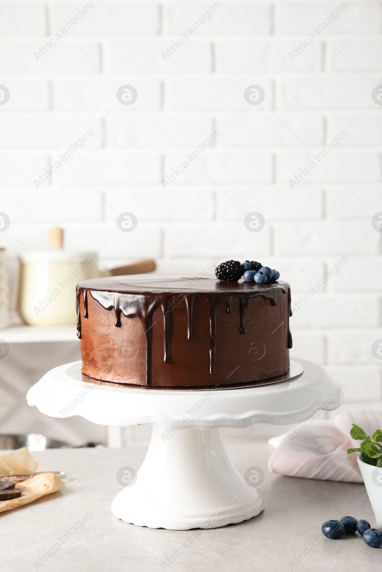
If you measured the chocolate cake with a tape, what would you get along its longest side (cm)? 19.9 cm
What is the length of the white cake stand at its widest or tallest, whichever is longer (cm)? 29.6 cm
